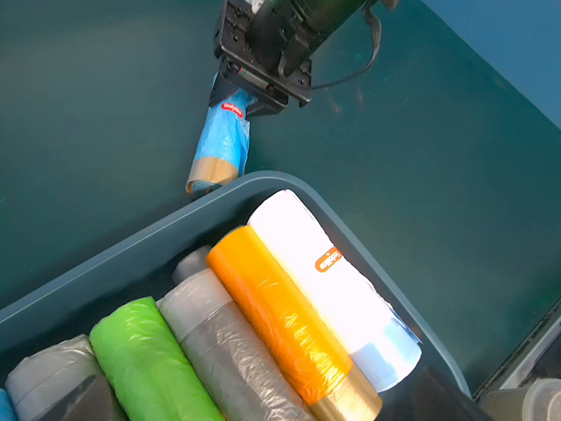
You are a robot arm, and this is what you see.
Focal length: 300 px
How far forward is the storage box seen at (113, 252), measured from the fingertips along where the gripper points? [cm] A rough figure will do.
11 cm
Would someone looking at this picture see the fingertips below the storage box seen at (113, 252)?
yes
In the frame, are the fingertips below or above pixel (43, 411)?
above
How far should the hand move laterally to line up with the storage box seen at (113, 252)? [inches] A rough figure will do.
4 in left
